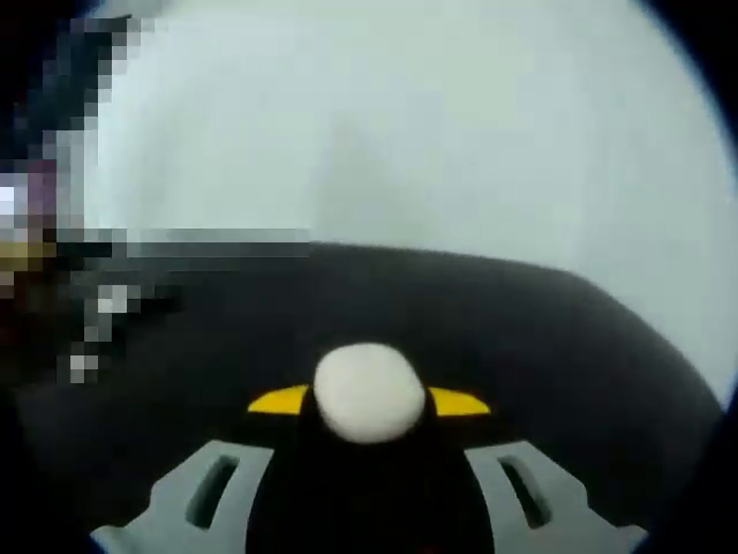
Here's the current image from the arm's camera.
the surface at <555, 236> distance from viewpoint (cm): 43.1
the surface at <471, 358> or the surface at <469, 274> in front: surface at <471, 358>
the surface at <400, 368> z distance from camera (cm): 11.3
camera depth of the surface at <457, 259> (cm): 45.2
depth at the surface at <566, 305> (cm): 24.9
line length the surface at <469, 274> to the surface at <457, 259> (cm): 9.9
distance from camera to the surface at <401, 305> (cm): 23.9
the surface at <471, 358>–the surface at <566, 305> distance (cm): 21.7
